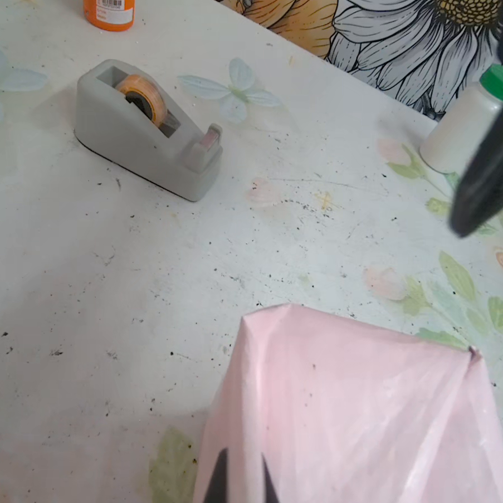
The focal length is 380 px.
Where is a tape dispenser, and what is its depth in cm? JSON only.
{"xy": [134, 125], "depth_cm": 28.3}
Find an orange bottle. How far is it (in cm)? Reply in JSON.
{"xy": [101, 9], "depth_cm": 39.3}
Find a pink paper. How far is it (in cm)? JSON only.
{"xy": [364, 411], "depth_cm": 10.8}
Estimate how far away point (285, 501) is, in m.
0.089
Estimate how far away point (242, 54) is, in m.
0.465
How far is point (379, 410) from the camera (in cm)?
10.9
